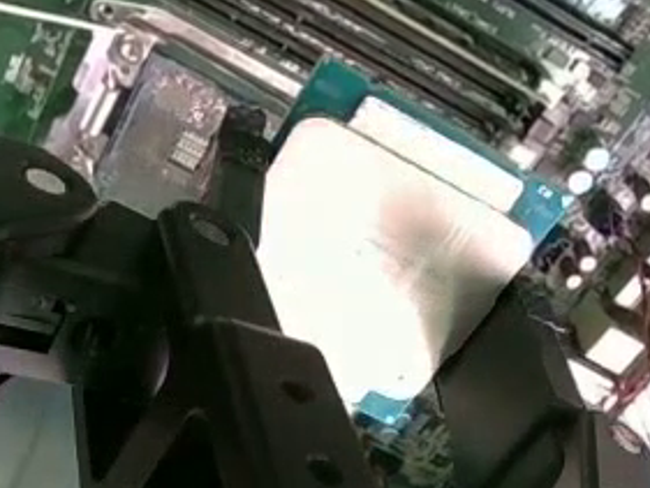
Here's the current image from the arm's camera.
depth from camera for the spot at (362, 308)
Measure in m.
~0.150m
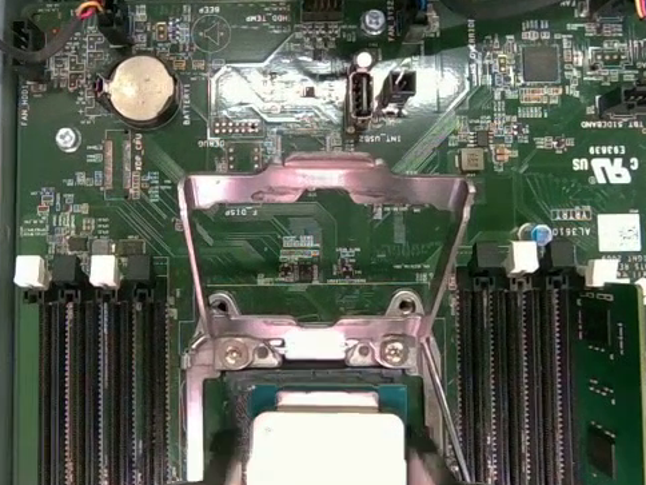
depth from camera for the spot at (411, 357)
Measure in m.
~0.157m
